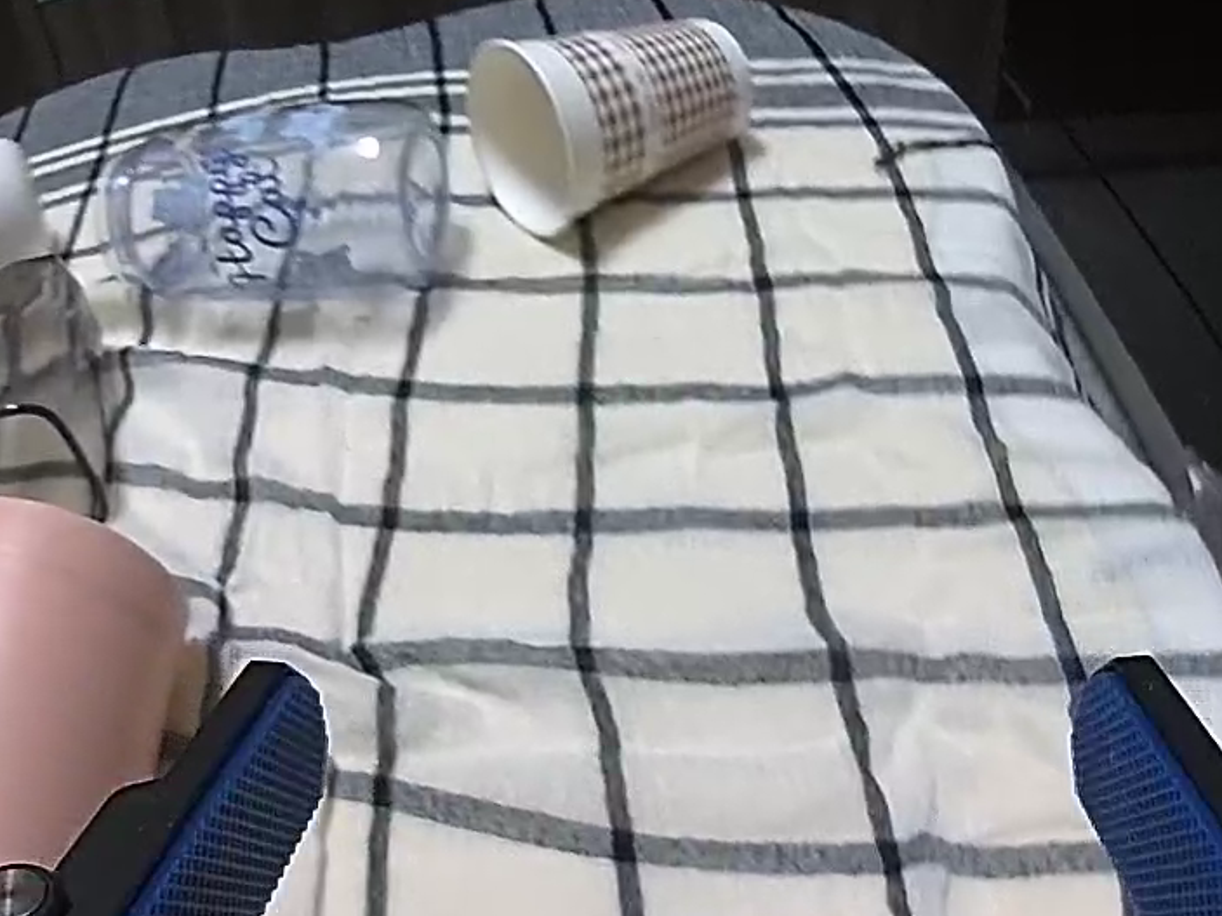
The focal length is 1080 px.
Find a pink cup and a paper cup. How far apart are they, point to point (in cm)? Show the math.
Pink cup: at (39, 643), depth ≈ 20.0 cm
Paper cup: at (571, 117), depth ≈ 35.4 cm
Difference across the image ≈ 18.0 cm
Depth difference = 35.4 − 20.0 = 15.4 cm
Total distance = √(difference across the image² + depth difference²) = √(18.0² + 15.4²) = 23.7 cm
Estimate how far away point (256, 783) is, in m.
0.094
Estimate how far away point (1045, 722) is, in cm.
24.2
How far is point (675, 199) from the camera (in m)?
0.412
